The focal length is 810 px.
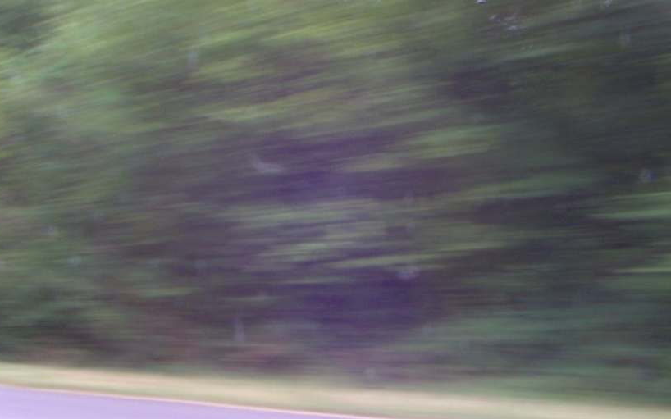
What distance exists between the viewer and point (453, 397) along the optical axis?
26.7 feet

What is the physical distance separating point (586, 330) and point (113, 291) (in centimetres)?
715

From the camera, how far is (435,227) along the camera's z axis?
30.6 ft

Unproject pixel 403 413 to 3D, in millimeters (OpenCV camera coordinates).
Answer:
(648, 1888, 7580)

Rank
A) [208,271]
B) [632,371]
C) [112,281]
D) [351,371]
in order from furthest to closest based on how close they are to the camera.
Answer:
[112,281], [208,271], [351,371], [632,371]

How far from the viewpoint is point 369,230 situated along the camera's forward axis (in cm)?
1078

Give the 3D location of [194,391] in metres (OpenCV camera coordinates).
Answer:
(-1.64, 2.03, 9.20)

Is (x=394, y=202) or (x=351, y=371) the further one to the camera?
(x=394, y=202)

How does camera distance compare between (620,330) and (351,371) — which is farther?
(351,371)

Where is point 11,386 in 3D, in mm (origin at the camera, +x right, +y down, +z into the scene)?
(-4315, 2272, 10601)

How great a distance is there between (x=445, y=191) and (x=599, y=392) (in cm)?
390

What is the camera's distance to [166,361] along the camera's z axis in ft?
38.5

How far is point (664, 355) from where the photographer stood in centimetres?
757

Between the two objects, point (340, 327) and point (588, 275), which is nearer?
point (340, 327)

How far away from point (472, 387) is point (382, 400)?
960 millimetres

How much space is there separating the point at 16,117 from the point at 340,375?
9260 mm

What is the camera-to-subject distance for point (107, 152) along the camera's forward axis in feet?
43.2

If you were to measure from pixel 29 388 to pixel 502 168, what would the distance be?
657cm

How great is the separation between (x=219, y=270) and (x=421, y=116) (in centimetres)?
354

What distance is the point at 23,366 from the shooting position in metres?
12.2

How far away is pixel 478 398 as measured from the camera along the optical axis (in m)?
8.04

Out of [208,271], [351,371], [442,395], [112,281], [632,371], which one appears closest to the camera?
[632,371]

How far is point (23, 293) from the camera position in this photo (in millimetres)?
12977
